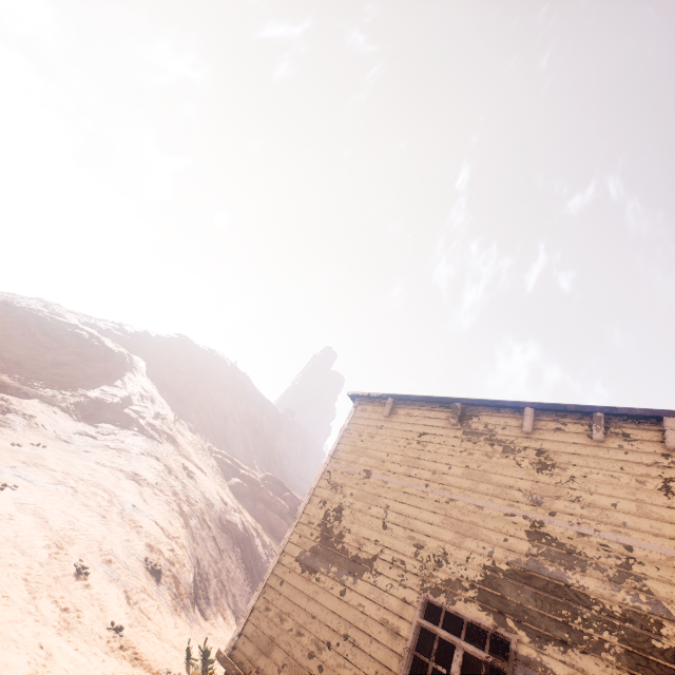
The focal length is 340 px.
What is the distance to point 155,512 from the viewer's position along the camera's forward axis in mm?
14211

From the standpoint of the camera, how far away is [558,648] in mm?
4328

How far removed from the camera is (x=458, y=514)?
20.1 ft

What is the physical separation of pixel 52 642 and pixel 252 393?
194 ft

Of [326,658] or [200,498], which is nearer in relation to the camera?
[326,658]

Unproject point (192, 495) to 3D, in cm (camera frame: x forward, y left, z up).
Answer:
(1866, 802, -872)

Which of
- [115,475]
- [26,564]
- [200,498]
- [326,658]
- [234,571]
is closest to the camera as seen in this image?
[326,658]

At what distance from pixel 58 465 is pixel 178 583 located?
22.8 feet

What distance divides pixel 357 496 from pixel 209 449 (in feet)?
95.2

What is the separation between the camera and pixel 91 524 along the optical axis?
34.1ft

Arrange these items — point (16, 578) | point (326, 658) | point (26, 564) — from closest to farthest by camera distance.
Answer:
point (326, 658), point (16, 578), point (26, 564)

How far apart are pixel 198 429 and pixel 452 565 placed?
34.3m

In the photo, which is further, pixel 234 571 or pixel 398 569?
pixel 234 571

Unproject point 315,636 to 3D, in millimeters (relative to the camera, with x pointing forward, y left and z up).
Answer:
(5828, 373, -5163)

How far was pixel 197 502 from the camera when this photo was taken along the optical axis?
60.5 feet

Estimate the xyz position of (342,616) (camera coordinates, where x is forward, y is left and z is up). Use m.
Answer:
(5.84, -0.08, -4.83)

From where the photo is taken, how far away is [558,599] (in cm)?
465

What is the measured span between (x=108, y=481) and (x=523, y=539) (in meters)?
15.7

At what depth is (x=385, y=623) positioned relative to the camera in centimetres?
545

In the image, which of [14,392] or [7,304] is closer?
[14,392]

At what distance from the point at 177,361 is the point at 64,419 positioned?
24142mm

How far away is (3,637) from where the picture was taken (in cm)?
512

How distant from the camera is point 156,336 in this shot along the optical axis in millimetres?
45562
